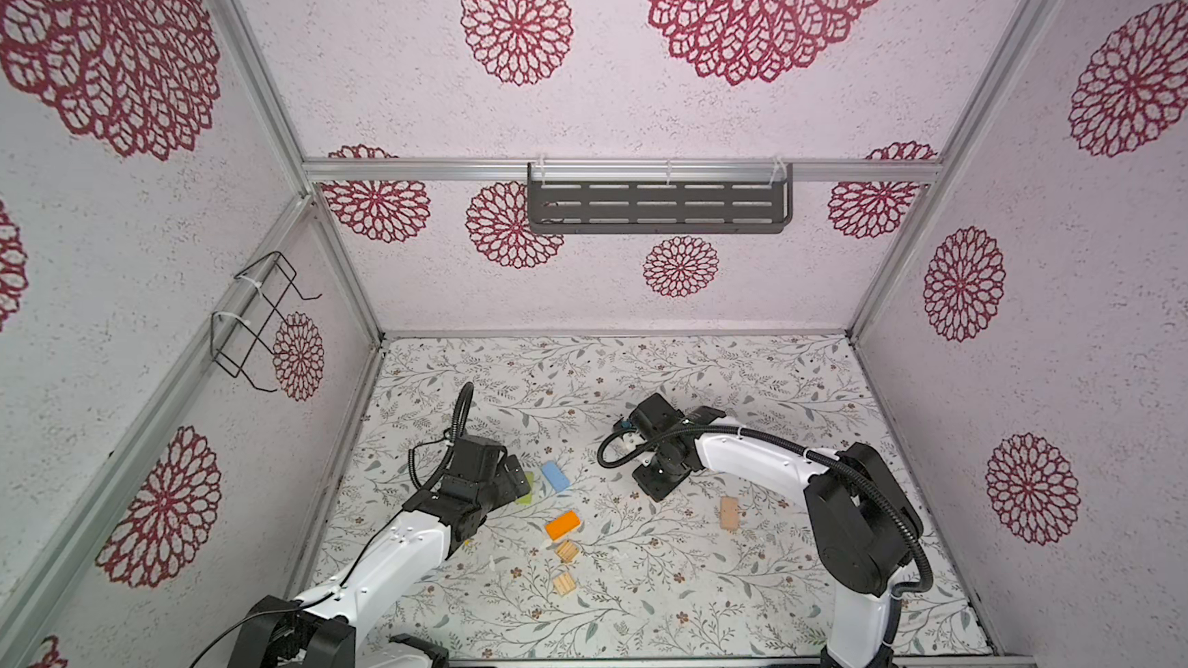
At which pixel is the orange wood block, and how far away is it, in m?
(557, 528), 0.926 m
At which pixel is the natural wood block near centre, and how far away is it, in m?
(567, 551), 0.884 m
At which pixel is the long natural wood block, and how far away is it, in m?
(729, 505), 0.948 m
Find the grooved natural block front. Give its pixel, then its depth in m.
(564, 583), 0.851 m
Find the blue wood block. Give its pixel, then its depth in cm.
(557, 478), 98.3 cm
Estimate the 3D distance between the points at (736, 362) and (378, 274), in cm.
84.1
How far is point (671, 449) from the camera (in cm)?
69.3
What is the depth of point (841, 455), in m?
0.54
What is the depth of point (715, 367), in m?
1.19
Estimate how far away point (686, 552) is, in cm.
89.7
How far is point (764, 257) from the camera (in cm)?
113.4
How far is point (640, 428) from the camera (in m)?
0.79
